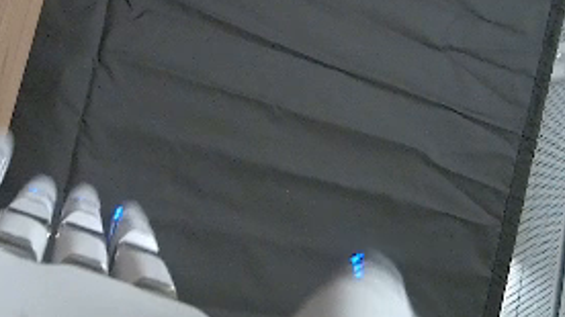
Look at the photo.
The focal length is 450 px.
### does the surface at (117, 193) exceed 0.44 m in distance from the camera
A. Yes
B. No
A. Yes

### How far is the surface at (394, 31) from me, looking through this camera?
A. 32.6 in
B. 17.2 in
A. 32.6 in

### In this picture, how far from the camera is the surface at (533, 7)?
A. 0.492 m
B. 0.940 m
B. 0.940 m

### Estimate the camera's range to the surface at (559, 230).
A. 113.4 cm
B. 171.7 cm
B. 171.7 cm

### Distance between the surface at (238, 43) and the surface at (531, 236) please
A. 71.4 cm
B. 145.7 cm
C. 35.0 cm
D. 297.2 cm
B. 145.7 cm

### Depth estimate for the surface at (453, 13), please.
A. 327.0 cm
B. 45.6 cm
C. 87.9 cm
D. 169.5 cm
C. 87.9 cm

